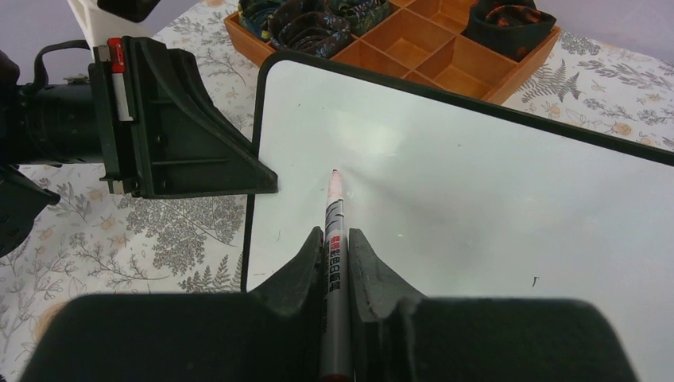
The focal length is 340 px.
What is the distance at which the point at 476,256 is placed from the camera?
196mm

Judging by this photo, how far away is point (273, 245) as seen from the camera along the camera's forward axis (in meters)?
0.265

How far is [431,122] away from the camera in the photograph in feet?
0.580

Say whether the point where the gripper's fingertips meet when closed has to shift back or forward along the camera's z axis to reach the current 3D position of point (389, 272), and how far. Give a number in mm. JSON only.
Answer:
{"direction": "back", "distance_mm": 53}

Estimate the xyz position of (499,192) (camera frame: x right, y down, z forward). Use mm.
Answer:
(82, -1, 176)

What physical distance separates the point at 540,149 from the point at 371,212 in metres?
0.098

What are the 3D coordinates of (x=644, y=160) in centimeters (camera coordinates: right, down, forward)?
(13.0, -1.5, 14.5)

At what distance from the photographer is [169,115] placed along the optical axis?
8.56 inches

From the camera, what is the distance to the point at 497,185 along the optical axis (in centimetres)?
17.6

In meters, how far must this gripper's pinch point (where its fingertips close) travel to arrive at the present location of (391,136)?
0.071

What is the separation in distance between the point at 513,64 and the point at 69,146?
42.1cm

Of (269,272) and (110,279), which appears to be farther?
(110,279)

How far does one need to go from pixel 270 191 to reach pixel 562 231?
17.2 centimetres

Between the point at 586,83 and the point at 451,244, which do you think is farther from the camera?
the point at 586,83

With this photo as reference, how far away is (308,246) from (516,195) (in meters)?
0.115

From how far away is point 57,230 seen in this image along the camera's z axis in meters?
0.376

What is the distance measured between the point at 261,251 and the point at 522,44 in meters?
0.365

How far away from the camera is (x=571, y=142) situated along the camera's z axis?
0.505ft

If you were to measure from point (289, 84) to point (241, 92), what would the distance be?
28.5 cm

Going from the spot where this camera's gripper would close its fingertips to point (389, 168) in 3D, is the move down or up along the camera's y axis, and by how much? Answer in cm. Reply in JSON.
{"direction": "up", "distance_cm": 3.3}

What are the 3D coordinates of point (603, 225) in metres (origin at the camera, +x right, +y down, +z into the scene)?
(0.125, 0.015, 0.161)

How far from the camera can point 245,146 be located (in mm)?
236

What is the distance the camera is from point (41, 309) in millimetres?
334

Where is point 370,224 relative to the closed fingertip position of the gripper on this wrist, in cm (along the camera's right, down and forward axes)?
(2.0, 0.1, 6.9)

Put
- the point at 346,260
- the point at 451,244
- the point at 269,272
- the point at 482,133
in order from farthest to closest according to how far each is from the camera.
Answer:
the point at 269,272 → the point at 451,244 → the point at 482,133 → the point at 346,260

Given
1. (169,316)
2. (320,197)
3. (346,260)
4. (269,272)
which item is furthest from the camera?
(269,272)

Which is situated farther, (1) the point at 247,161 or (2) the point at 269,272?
(2) the point at 269,272
